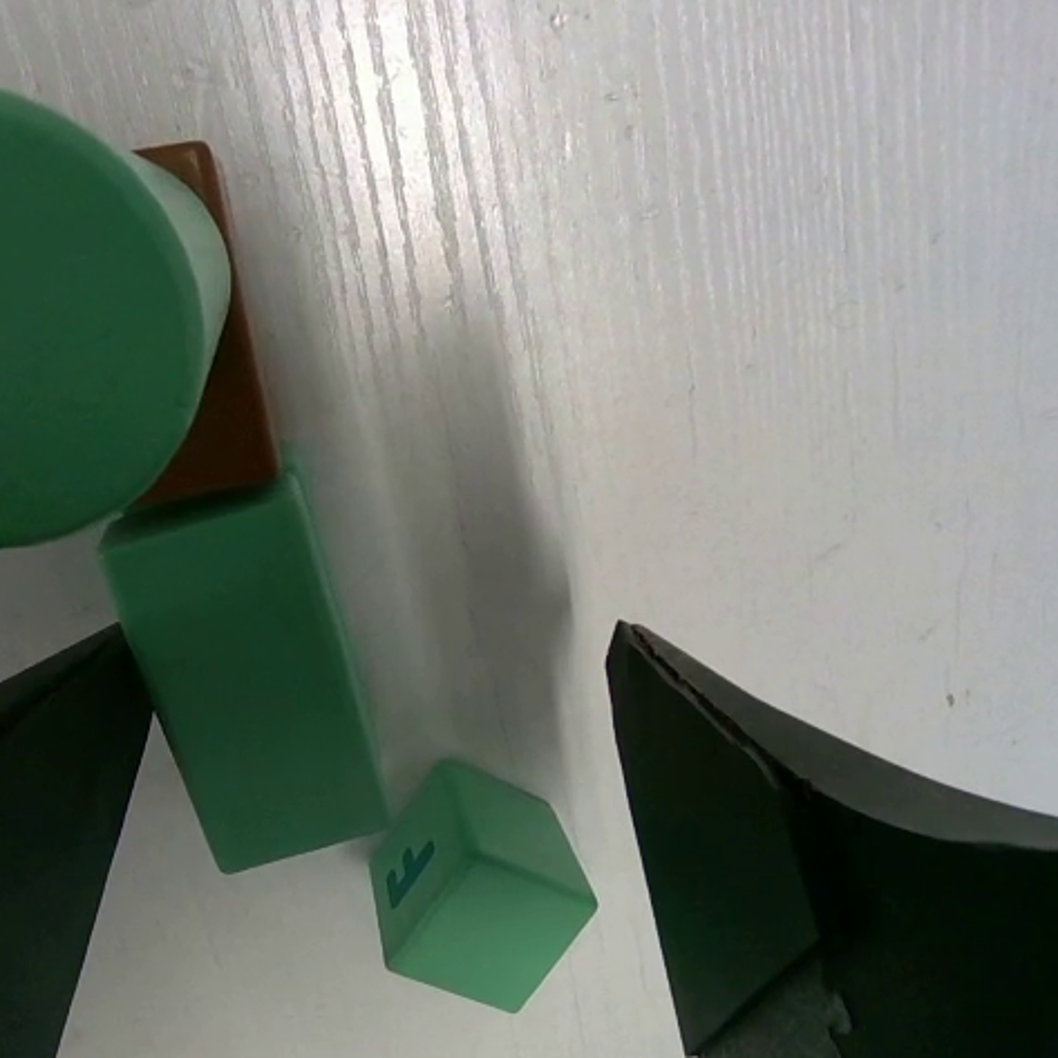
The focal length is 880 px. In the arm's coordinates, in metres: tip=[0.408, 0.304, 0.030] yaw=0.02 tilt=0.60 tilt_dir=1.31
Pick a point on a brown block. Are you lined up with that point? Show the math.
Brown block: pixel (227, 452)
Spot straight below the gripper: (370, 610)
Offset right in the picture ≈ -0.023 m
Offset up in the picture ≈ 0.036 m
Picture right, in the arm's axes = (cos(yaw), sin(yaw)) = (cos(0.02), sin(0.02)) = (1.000, 0.020)
Picture up, in the arm's axes = (-sin(yaw), cos(yaw)) = (-0.020, 1.000)
Move = offset right · picture right + offset up · picture up = -0.023 · (1.000, 0.020) + 0.036 · (-0.020, 1.000) = (-0.024, 0.036) m
Goal = tip + move = (0.408, 0.304) + (-0.024, 0.036) = (0.384, 0.340) m
Length of the move = √((-0.024)² + 0.036²) = 0.043 m
Lined up (within 0.02 m)? 0.043 ≥ 0.02, so no
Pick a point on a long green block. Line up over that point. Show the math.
Long green block: pixel (227, 609)
Spot straight below the gripper: (370, 610)
Offset right in the picture ≈ -0.025 m
Offset up in the picture ≈ 0.013 m
Picture right, in the arm's axes = (cos(yaw), sin(yaw)) = (cos(0.02), sin(0.02)) = (1.000, 0.020)
Picture up, in the arm's axes = (-sin(yaw), cos(yaw)) = (-0.020, 1.000)
Move = offset right · picture right + offset up · picture up = -0.025 · (1.000, 0.020) + 0.013 · (-0.020, 1.000) = (-0.025, 0.012) m
Goal = tip + move = (0.408, 0.304) + (-0.025, 0.012) = (0.383, 0.316) m
Length of the move = √((-0.025)² + 0.012²) = 0.028 m
Lined up already (within 0.02 m)? 0.028 ≥ 0.02, so no
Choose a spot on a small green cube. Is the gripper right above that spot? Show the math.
Small green cube: pixel (486, 900)
Spot straight below the gripper: (370, 610)
Offset right in the picture ≈ 0.016 m
Offset up in the picture ≈ -0.045 m
Picture right, in the arm's axes = (cos(yaw), sin(yaw)) = (cos(0.02), sin(0.02)) = (1.000, 0.020)
Picture up, in the arm's axes = (-sin(yaw), cos(yaw)) = (-0.020, 1.000)
Move = offset right · picture right + offset up · picture up = 0.016 · (1.000, 0.020) + (-0.045) · (-0.020, 1.000) = (0.017, -0.045) m
Goal = tip + move = (0.408, 0.304) + (0.017, -0.045) = (0.425, 0.259) m
Length of the move = √(0.017² + (-0.045)²) = 0.048 m
Lined up (within 0.02 m)? 0.048 ≥ 0.02, so no
